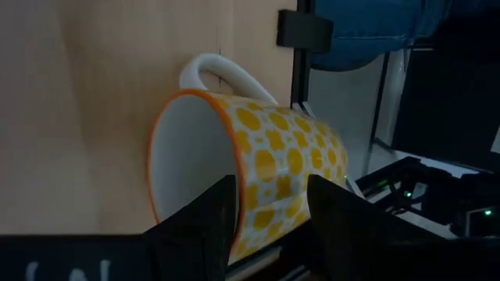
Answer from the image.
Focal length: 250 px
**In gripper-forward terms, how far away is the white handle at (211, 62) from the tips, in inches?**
About 2.8 in, forward only.

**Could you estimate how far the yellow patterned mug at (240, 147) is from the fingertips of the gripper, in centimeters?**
Distance is 2.7 cm.

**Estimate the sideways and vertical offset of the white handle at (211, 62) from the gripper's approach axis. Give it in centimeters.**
Move the gripper 3.6 cm left and 4.8 cm up.

